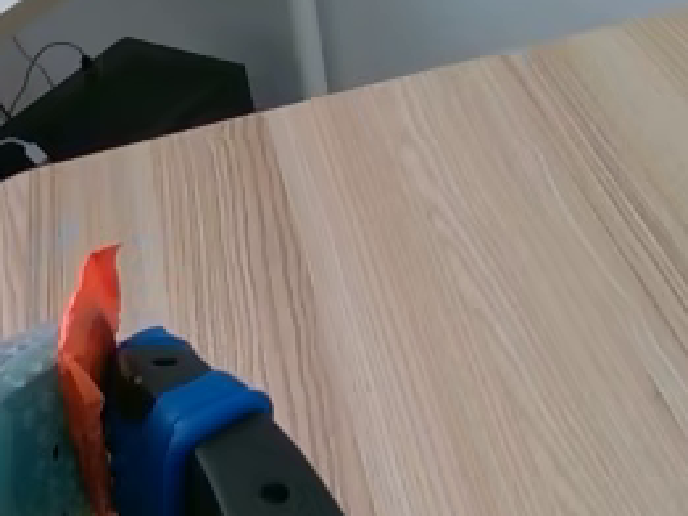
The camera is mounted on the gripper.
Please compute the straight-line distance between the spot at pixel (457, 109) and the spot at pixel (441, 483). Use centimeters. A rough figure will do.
29 cm

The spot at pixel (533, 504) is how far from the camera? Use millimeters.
456 mm

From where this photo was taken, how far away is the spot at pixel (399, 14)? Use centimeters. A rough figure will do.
125 cm

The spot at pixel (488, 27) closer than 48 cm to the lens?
no

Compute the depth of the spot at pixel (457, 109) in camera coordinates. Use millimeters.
686 mm

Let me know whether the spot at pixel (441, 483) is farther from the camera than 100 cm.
no

